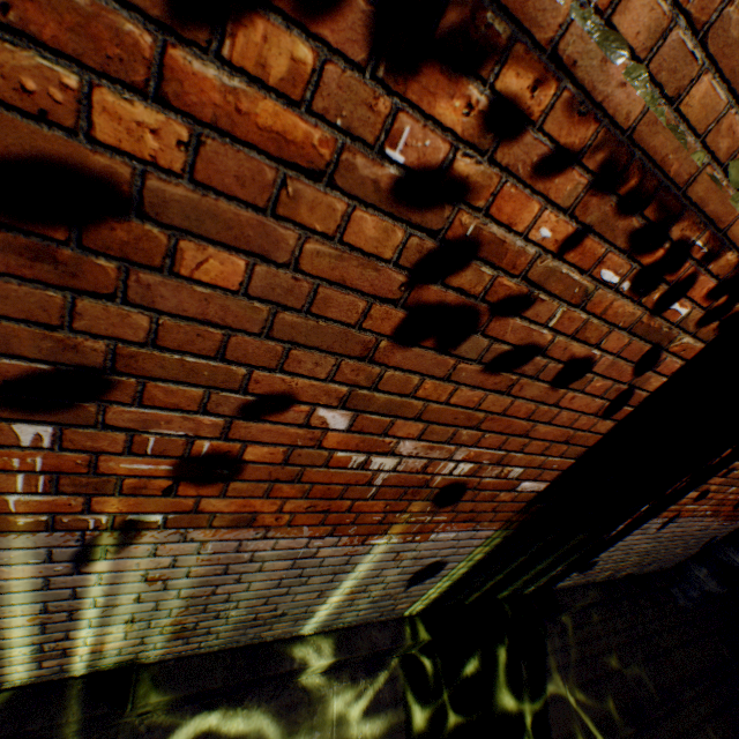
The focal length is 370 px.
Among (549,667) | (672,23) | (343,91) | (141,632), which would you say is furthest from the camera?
(549,667)

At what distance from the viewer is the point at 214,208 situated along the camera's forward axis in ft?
2.40

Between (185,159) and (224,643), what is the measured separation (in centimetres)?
260

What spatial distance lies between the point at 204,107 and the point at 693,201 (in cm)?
131

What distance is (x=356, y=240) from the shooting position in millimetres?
858

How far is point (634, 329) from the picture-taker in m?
1.40

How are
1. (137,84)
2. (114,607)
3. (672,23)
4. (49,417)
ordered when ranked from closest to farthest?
(137,84) < (672,23) < (49,417) < (114,607)

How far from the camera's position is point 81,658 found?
1797 mm

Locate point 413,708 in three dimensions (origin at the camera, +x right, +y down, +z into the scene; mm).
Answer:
(332, 2531, 2760)

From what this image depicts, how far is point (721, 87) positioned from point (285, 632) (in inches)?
123

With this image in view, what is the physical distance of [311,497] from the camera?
1482 mm

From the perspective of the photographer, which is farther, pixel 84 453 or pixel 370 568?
pixel 370 568

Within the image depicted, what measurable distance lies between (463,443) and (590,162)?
106 centimetres

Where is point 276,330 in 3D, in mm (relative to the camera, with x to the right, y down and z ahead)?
(-239, -99, 949)

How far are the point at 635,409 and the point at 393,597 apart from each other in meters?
1.96

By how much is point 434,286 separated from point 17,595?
181cm

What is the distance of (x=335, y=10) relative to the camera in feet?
1.97

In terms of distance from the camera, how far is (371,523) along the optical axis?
178cm

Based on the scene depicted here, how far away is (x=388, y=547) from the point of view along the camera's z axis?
202 cm

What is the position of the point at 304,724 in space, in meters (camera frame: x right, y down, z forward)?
(-0.42, 2.26, 2.36)

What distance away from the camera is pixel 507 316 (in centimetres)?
116

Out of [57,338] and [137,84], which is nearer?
[137,84]

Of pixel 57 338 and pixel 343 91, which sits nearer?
pixel 343 91
